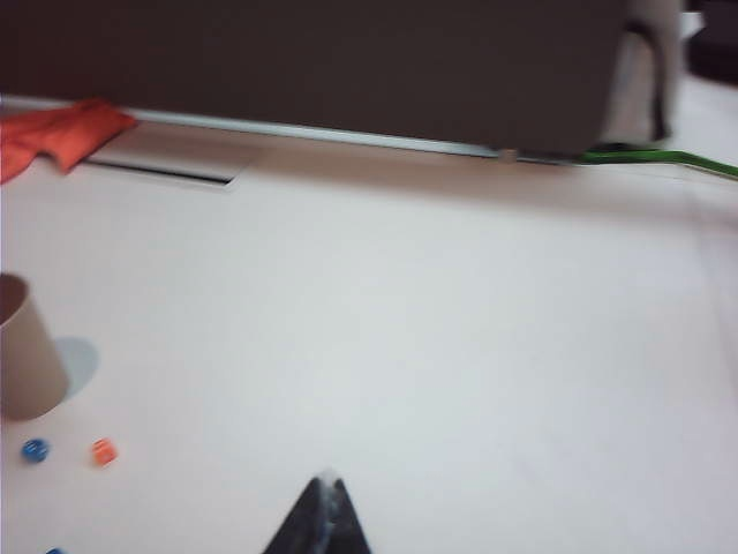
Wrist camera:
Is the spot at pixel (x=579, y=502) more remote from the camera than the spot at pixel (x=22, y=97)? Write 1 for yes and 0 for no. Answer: 0
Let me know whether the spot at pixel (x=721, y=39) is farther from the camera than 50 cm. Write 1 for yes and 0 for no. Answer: 1
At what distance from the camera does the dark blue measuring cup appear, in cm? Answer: not in the image
